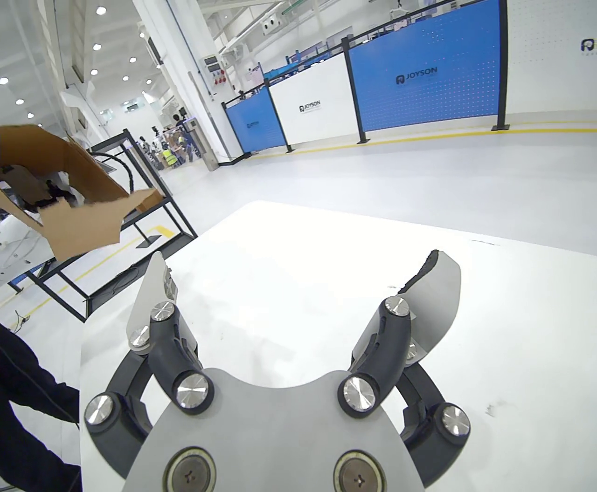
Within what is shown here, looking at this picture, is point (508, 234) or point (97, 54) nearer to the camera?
point (508, 234)

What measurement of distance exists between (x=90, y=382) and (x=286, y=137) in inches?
142.90

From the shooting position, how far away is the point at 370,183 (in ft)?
6.452

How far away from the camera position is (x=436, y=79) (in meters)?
2.022

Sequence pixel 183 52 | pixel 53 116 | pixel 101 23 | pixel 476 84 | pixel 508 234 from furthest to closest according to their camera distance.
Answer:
pixel 53 116 → pixel 101 23 → pixel 183 52 → pixel 476 84 → pixel 508 234

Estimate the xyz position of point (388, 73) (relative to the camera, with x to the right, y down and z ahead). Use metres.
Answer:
(1.128, -1.744, 2.232)

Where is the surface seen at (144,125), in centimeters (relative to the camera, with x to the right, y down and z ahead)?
(-290.6, -246.7, 478.1)

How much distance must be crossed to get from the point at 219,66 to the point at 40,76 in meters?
3.878

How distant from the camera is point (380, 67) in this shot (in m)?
2.240

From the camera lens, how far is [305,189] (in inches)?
92.63

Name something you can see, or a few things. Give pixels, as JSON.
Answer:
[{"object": "carton", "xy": [79, 209]}]

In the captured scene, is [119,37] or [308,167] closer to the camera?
[308,167]

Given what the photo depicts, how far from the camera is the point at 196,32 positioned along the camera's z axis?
3.276m

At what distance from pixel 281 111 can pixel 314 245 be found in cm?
338.2

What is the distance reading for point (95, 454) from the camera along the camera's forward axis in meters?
0.269

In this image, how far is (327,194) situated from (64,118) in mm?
6414

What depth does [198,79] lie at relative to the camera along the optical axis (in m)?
3.484

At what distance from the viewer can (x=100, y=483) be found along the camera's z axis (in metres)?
0.237
